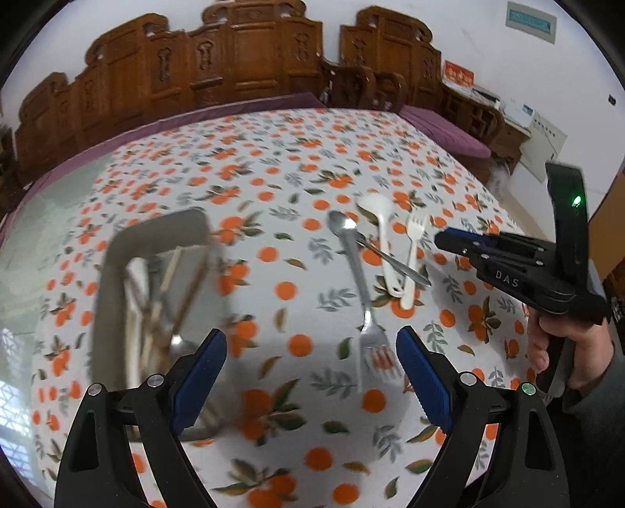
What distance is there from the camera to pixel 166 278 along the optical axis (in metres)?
0.224

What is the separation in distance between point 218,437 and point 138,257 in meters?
0.197

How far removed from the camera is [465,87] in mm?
1056

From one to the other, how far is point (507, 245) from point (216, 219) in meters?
0.334

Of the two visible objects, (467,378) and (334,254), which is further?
(334,254)

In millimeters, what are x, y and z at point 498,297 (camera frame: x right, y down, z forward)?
(244, 41, 243)

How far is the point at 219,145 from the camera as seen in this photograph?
413mm

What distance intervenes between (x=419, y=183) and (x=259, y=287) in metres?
0.322

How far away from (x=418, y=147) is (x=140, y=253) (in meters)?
0.576

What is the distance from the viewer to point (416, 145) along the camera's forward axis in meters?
0.479

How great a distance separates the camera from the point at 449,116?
108.8 centimetres

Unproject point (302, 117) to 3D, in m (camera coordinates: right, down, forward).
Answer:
(-0.026, -0.376, 0.524)

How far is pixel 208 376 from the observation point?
0.300ft

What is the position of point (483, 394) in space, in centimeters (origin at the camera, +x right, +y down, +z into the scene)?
(6.1, 4.5, 6.0)

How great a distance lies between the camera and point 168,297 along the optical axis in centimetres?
21.2

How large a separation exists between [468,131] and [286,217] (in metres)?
1.356

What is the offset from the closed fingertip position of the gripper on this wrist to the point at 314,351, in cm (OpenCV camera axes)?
(0.2, 3.9, 6.9)

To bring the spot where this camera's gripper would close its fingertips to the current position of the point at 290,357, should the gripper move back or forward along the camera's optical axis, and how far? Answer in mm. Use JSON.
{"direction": "forward", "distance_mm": 63}

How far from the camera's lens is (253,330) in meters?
0.206

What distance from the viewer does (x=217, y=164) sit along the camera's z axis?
366 millimetres

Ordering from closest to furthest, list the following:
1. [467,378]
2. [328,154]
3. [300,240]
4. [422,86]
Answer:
1. [467,378]
2. [300,240]
3. [328,154]
4. [422,86]

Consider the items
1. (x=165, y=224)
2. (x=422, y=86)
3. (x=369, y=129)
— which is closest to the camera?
(x=165, y=224)

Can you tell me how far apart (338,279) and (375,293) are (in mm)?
40

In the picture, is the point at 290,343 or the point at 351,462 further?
the point at 290,343

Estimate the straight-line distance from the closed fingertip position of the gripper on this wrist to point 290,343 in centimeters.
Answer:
8.1

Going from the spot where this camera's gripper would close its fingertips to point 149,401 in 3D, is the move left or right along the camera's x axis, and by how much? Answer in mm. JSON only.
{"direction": "left", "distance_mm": 55}

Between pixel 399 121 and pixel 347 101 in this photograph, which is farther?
pixel 347 101
